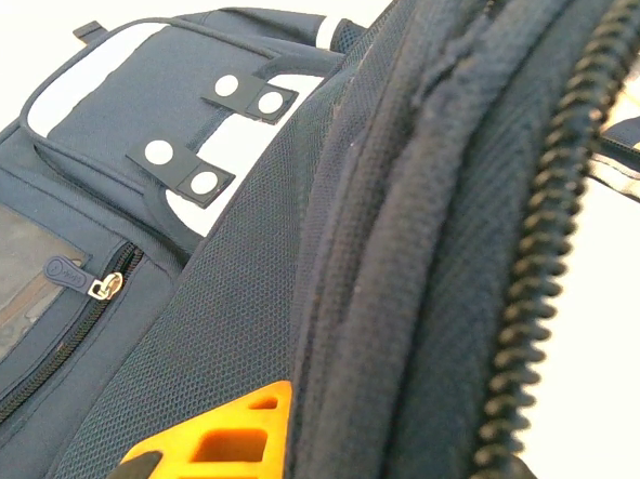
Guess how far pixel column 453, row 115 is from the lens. ~5.2 cm
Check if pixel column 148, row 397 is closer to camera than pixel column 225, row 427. no
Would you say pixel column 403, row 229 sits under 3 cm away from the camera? no
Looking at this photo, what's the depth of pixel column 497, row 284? ~4.8 cm
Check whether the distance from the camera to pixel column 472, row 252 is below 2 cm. no
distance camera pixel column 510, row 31 ~5.1 cm
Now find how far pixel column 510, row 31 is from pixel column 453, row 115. ~1.2 cm
